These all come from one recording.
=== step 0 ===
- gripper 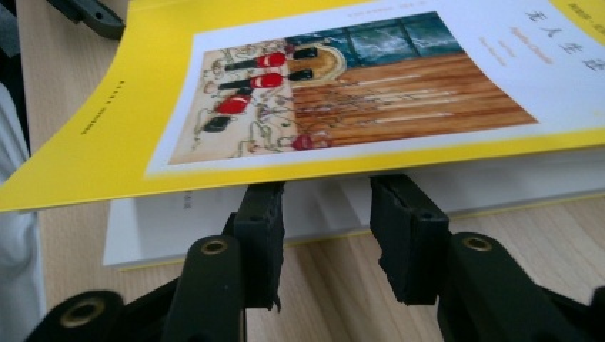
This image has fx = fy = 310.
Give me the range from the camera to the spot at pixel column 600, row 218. ~4.8 inches.
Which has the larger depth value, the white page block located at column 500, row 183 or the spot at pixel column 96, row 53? The spot at pixel column 96, row 53.
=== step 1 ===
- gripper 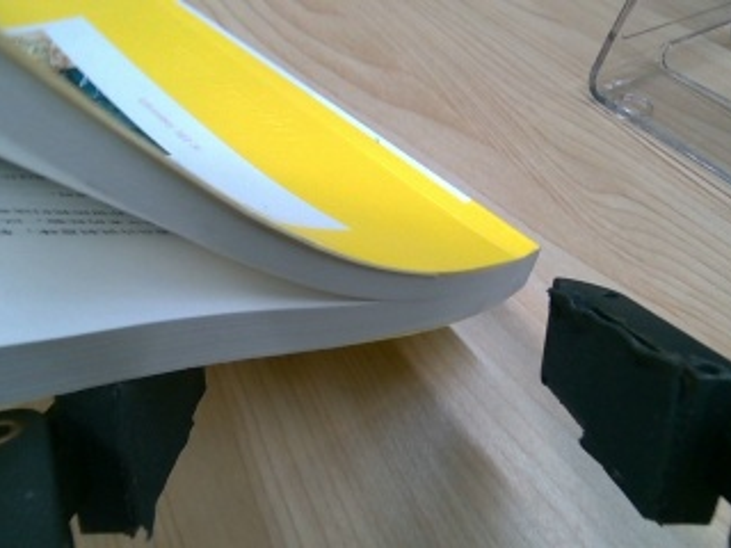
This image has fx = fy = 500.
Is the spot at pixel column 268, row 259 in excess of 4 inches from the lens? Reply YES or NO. NO.
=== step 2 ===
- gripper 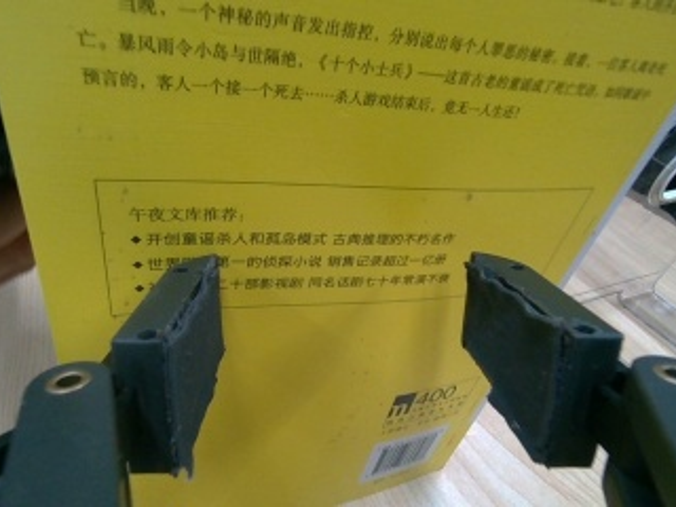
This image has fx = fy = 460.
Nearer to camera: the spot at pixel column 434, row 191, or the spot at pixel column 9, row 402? The spot at pixel column 434, row 191.
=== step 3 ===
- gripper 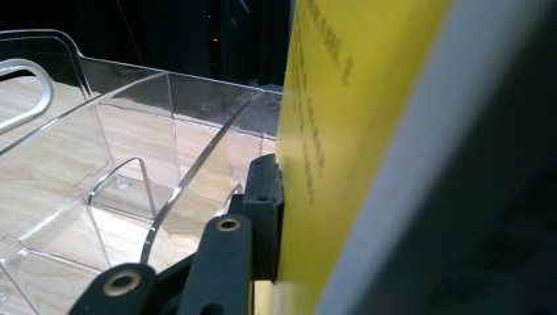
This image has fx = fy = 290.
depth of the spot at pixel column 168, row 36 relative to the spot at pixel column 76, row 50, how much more ~43.3 inches.
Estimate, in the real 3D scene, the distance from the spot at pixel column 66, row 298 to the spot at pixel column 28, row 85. ~16.4 inches.
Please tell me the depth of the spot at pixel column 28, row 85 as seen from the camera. ~17.7 inches.
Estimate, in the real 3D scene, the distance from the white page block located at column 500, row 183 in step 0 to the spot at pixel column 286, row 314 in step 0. ~4.1 inches.
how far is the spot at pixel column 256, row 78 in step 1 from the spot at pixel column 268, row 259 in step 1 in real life ~3.9 inches.
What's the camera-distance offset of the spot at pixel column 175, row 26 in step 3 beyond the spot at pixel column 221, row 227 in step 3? ~48.3 inches.
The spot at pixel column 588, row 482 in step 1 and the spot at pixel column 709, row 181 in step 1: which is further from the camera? The spot at pixel column 709, row 181 in step 1.
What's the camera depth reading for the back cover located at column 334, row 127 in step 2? ~3.7 inches.
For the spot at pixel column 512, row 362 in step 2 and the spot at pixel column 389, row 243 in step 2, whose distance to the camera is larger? The spot at pixel column 389, row 243 in step 2.
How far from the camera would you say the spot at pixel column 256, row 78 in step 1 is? ~5.7 inches.
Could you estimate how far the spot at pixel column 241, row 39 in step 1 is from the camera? ~8.6 inches.
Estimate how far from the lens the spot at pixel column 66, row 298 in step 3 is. ~7.6 inches.
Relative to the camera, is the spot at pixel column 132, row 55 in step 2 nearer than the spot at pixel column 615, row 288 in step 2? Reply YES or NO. YES.
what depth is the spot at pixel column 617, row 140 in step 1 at ~7.7 inches.
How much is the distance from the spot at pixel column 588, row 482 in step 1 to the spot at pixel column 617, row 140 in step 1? ~5.3 inches.
